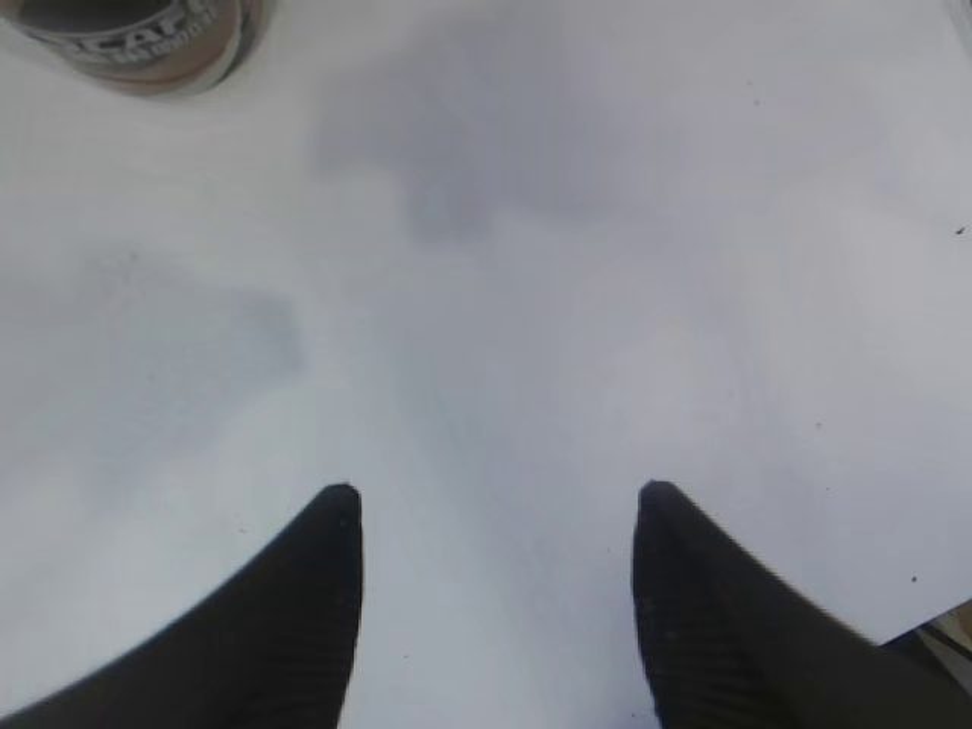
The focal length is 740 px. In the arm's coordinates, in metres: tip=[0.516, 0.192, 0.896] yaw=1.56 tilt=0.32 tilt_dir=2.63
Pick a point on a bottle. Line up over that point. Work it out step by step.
Bottle: pixel (143, 46)
Where the gripper would land: (436, 408)
Gap right in the image ≈ -0.068 m
Gap up in the image ≈ 0.091 m
Image right, in the arm's axes = (cos(yaw), sin(yaw)) = (cos(1.56), sin(1.56)) = (0.011, 1.000)
Image up, in the arm's axes = (-sin(yaw), cos(yaw)) = (-1.000, 0.011)
Move = gap right · image right + gap up · image up = -0.068 · (0.011, 1.000) + 0.091 · (-1.000, 0.011) = (-0.092, -0.067) m
Target = tip + move = (0.516, 0.192) + (-0.092, -0.067) = (0.424, 0.125) m
Length of the move = √((-0.092)² + (-0.067)²) = 0.114 m
Already lined up (within 0.02 m)? 0.114 ≥ 0.02, so no
